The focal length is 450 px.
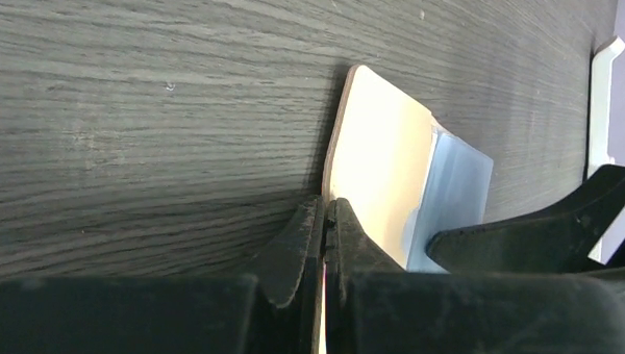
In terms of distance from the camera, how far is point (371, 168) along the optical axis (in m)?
0.16

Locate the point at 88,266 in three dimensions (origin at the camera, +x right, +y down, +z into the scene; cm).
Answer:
(-4.7, 1.8, 9.5)

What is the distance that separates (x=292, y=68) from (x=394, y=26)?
5.9 cm

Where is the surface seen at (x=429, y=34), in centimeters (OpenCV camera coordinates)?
(5.1, -6.2, 19.1)

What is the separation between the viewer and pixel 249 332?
3.7cm

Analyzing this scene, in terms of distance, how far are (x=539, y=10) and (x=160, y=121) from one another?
1.010ft

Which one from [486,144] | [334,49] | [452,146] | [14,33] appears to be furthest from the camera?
[486,144]

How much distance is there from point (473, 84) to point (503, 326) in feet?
0.74

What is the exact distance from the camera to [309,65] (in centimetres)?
13.6

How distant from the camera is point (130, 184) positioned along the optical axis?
99mm

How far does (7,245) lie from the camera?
0.08m

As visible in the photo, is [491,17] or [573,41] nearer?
[491,17]

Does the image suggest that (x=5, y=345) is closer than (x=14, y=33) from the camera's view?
Yes

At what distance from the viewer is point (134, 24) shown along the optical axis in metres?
0.09

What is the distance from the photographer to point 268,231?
0.13m

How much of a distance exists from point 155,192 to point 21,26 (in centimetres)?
4.2

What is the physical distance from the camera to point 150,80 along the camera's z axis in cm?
9.8

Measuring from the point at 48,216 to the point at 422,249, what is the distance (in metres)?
0.15

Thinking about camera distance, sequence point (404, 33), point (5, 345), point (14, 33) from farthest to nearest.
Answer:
point (404, 33) → point (14, 33) → point (5, 345)

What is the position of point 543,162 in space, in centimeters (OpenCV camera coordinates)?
(20.1, -1.2, 38.4)

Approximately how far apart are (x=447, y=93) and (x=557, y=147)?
267 millimetres

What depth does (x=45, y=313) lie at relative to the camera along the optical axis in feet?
0.11
